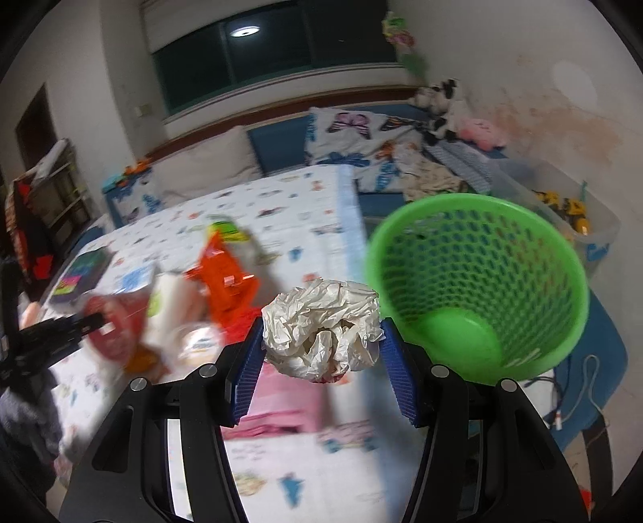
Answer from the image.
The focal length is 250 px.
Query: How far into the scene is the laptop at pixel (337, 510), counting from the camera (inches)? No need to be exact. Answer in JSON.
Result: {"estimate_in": null}
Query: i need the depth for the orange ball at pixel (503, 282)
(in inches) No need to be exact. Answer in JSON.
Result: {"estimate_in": null}
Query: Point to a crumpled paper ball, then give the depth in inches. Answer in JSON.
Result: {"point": [321, 328], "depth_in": 4}
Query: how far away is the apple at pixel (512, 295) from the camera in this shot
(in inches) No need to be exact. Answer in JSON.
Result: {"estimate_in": null}
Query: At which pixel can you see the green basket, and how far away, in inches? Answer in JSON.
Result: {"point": [478, 281], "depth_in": 15}
